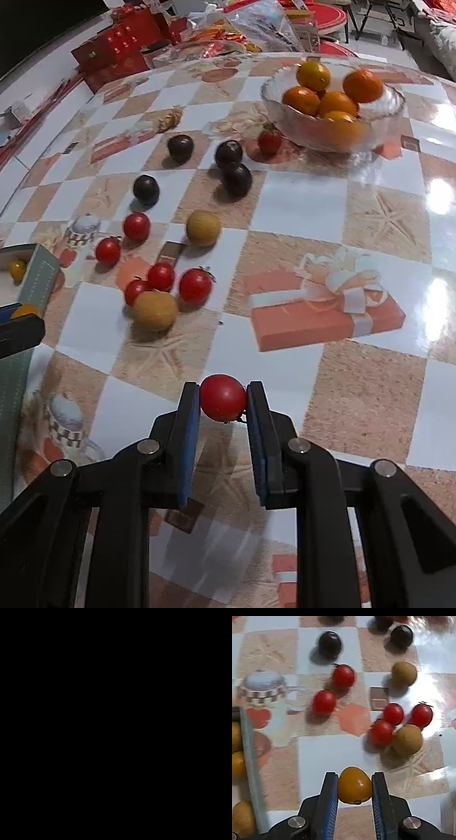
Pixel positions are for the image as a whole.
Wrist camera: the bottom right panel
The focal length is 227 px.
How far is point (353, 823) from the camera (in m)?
0.172
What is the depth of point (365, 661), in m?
0.231
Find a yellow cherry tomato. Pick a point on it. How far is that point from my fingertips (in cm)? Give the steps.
Where the fingertips would meet: at (355, 779), depth ≈ 13.1 cm
Yellow cherry tomato: at (354, 785), depth ≈ 11.4 cm
Ahead = object depth - fingertip depth = 11.4 - 13.1 = -1.7 cm
Right of the fingertips ≈ 0.0 cm
Down from the fingertips ≈ -0.2 cm
Distance = √(ahead² + right² + down²) = √((-1.7)² + 0.0² + (-0.2)²) = 1.7 cm
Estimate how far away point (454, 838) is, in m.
0.073
